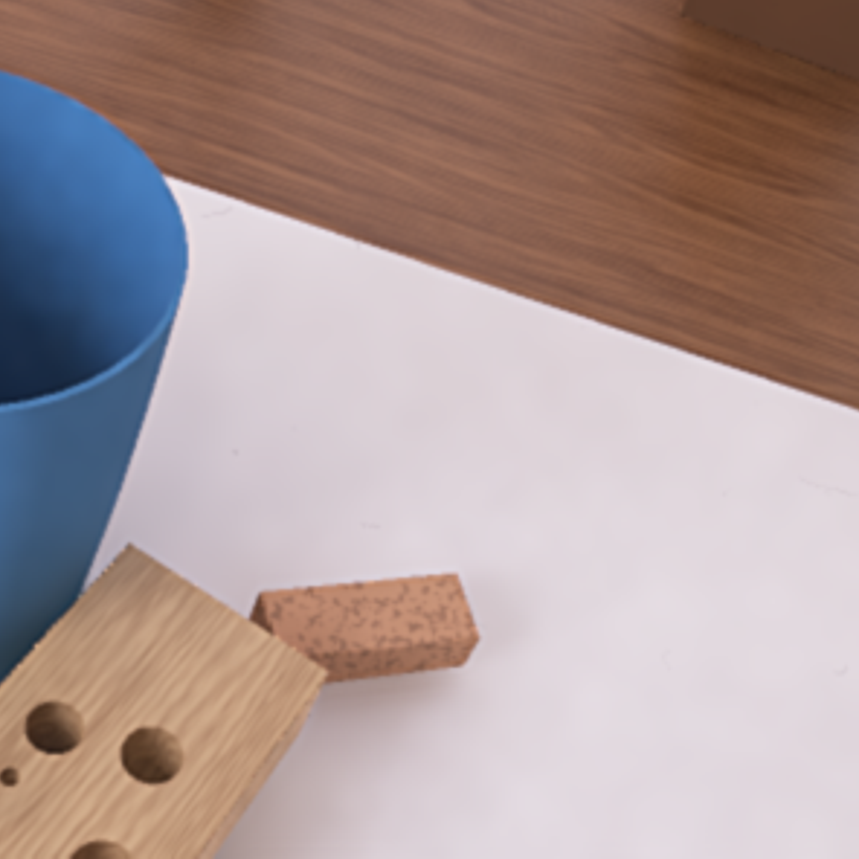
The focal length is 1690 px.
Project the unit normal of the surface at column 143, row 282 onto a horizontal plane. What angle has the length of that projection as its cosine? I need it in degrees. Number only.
1
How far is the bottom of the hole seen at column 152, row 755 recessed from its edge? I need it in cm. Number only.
2
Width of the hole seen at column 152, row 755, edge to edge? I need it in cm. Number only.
2
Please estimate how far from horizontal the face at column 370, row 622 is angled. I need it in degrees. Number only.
0
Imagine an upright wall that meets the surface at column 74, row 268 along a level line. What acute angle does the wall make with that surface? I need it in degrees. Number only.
1
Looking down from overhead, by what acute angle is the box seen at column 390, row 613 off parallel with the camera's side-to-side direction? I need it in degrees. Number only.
18
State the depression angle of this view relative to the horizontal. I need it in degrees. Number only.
47
